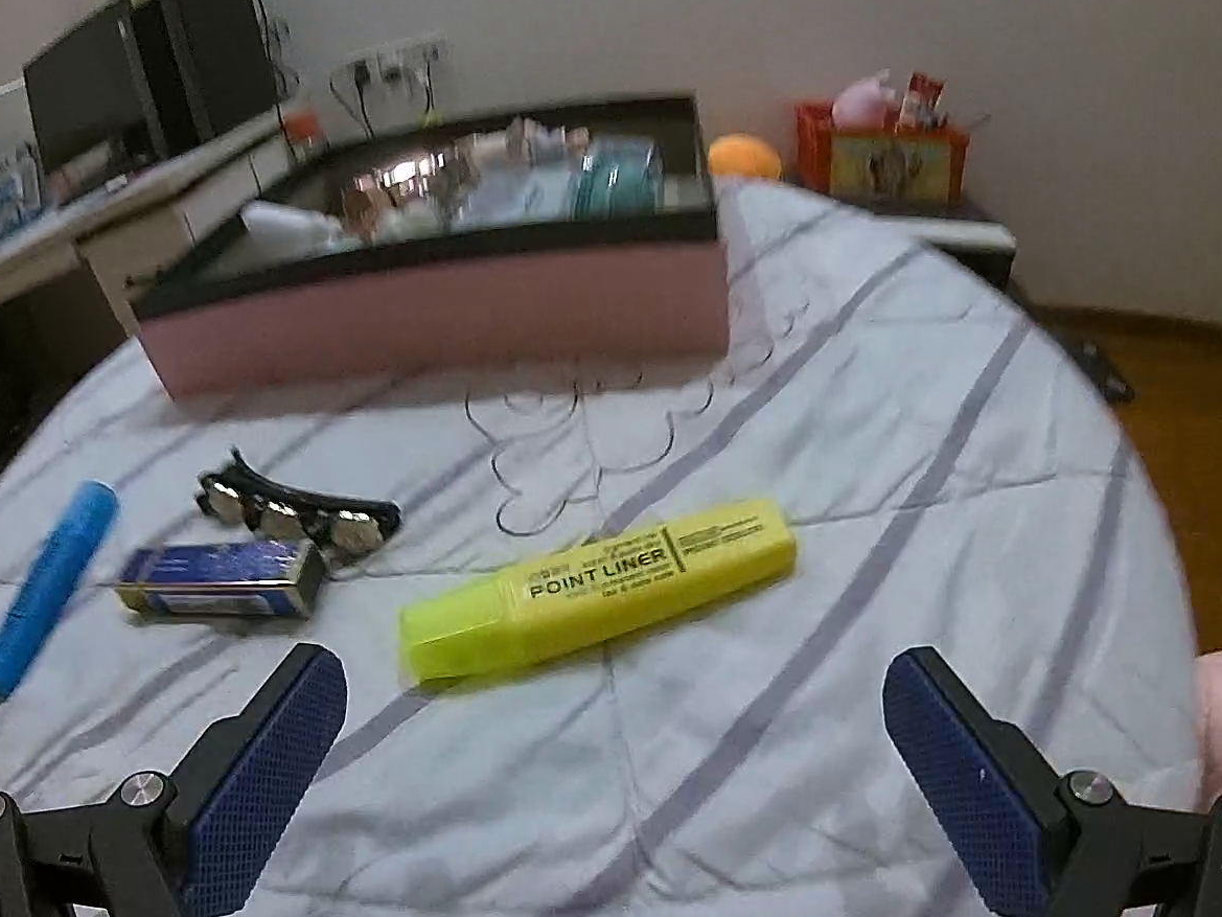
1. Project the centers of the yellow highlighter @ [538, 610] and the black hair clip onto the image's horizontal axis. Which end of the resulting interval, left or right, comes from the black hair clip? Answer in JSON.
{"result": "left"}
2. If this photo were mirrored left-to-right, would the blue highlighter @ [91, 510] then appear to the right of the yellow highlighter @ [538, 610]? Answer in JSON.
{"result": "yes"}
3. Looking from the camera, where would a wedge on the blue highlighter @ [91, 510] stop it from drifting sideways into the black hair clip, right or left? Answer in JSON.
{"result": "right"}
